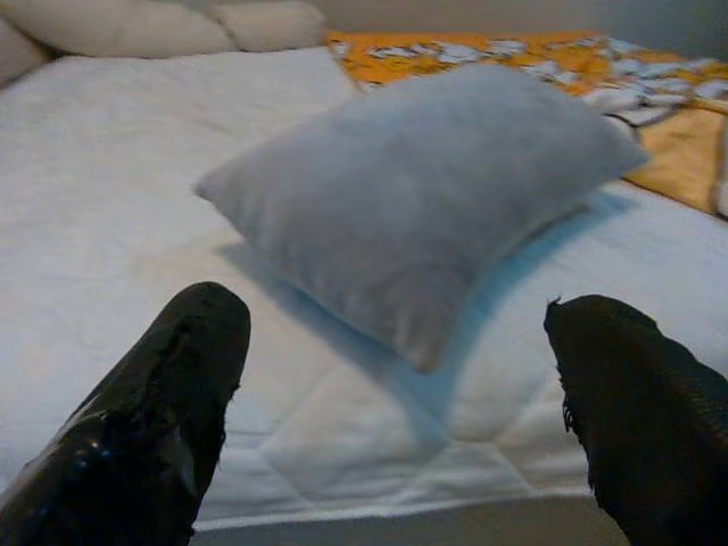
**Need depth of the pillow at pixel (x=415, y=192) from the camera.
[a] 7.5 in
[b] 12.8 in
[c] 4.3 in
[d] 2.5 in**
[b] 12.8 in

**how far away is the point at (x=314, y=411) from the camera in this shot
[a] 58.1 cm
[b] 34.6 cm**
[b] 34.6 cm

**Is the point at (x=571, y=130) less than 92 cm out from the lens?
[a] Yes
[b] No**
[a] Yes

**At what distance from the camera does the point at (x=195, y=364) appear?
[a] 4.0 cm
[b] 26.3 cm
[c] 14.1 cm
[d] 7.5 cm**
[d] 7.5 cm

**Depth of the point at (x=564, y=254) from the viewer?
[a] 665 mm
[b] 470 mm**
[b] 470 mm

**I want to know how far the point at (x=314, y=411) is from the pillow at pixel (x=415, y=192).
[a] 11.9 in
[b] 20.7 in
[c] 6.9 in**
[c] 6.9 in

